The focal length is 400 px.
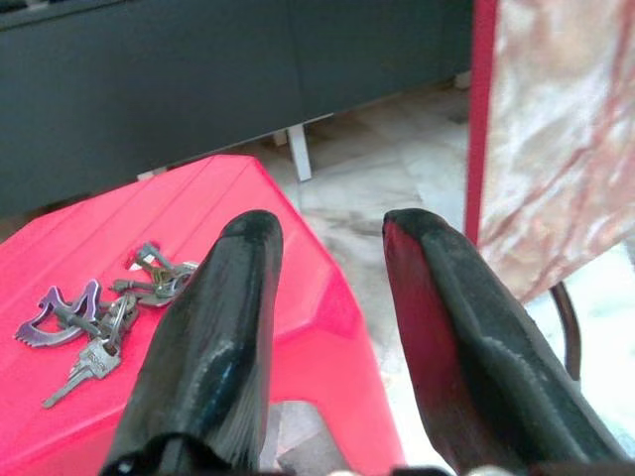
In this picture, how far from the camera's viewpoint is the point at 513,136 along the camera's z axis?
30.2cm

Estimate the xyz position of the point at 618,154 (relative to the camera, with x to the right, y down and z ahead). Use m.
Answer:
(0.303, -0.079, 0.392)

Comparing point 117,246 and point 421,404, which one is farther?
point 117,246

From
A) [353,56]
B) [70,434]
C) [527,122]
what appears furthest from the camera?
[353,56]

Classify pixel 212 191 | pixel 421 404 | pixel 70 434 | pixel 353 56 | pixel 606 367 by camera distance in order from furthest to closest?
pixel 353 56 → pixel 606 367 → pixel 212 191 → pixel 70 434 → pixel 421 404

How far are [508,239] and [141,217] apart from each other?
34.7cm

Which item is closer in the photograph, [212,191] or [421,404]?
[421,404]

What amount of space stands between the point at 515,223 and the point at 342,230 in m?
0.622

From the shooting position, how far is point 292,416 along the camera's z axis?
65.9 centimetres

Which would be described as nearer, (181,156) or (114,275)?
(114,275)

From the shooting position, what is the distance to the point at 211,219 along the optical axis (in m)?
0.352

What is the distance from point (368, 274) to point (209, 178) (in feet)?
1.721

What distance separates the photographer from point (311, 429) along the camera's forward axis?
2.108 feet

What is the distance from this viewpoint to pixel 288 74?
34.82 inches

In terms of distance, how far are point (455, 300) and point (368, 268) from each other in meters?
0.823

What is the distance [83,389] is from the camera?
0.247 meters

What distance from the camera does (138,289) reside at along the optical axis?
0.297 meters

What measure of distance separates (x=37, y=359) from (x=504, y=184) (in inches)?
14.65

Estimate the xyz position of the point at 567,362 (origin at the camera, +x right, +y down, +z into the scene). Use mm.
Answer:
(373, 190, 581)

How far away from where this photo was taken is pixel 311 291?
27.2 centimetres

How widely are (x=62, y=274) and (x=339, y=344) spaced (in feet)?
0.780

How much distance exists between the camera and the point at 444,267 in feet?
0.218

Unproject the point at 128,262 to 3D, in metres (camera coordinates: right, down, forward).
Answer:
(-0.152, 0.024, 0.326)
